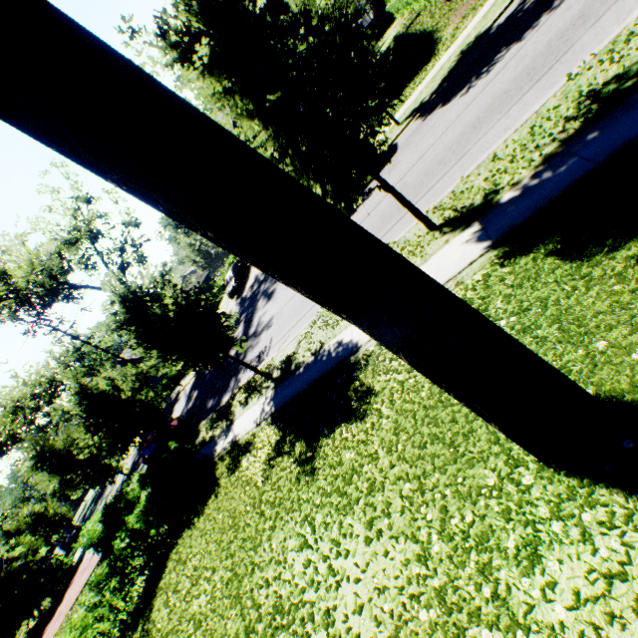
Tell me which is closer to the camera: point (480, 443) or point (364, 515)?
point (480, 443)

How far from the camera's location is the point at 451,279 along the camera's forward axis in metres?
6.51

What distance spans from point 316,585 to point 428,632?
204 cm

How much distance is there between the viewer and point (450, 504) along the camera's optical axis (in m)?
3.75

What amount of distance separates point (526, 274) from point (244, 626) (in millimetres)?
7337

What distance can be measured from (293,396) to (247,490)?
2797 mm

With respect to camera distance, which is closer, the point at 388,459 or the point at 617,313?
the point at 617,313

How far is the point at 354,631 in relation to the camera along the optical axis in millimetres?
3809

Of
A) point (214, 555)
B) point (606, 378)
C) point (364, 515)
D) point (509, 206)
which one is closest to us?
point (606, 378)

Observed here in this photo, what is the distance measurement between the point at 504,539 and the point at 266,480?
614 centimetres

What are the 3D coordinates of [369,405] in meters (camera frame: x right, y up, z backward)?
(0.98, -1.68, -6.23)

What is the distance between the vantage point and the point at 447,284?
21.4 feet

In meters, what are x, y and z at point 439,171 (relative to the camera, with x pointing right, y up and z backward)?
(3.68, 4.51, -9.78)

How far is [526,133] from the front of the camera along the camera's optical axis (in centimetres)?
689

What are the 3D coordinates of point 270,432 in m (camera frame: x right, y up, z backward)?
(-1.48, -3.46, -9.74)

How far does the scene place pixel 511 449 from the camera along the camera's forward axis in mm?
3564

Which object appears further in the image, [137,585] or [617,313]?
[137,585]

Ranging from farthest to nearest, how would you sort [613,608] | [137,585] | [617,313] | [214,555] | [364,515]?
[137,585] → [214,555] → [364,515] → [617,313] → [613,608]

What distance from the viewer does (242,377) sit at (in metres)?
15.9

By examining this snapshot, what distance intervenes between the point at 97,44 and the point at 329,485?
624 cm

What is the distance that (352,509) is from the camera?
5.07 m

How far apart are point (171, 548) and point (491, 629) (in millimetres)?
11203

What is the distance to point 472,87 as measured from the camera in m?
11.1
